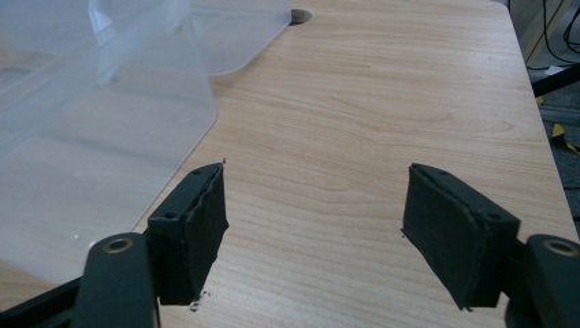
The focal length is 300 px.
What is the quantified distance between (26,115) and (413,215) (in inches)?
6.03

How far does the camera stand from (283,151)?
0.225 meters

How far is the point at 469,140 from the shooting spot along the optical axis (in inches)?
8.57

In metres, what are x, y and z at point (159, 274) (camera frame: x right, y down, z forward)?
(-0.031, 0.026, 0.070)

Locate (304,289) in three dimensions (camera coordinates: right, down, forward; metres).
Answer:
(0.008, 0.066, 0.156)

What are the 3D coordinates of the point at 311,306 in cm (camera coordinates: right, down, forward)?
(1.1, 7.3, 15.0)

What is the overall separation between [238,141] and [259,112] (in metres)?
0.037

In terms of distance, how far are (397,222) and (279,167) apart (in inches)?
3.41

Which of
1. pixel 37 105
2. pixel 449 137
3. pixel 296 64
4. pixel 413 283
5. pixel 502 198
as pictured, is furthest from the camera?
pixel 296 64

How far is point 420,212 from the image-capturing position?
91 mm

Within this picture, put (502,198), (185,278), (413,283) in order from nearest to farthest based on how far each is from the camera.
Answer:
(185,278)
(413,283)
(502,198)

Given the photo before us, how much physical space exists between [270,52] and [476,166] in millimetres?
229

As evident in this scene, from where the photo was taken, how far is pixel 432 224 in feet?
0.280

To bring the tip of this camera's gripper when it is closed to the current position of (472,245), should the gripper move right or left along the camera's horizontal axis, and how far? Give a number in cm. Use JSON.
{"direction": "right", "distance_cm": 3.4}

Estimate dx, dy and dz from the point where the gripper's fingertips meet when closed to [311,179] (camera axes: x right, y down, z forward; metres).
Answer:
(0.006, 0.004, 0.092)

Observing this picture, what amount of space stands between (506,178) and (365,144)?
0.306 feet

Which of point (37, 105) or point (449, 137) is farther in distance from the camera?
point (449, 137)

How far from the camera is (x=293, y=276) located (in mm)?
161

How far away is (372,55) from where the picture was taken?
305mm

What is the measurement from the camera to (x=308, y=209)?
18.9cm

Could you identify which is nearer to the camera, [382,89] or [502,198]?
[502,198]

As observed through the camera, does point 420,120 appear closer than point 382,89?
Yes

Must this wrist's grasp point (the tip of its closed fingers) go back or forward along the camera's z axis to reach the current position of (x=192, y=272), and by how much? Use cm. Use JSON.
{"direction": "back", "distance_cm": 4.1}

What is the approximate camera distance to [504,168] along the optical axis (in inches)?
7.81

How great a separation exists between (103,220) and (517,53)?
382 millimetres

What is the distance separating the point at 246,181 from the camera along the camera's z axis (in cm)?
20.8

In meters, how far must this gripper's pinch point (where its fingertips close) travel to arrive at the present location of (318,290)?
0.074
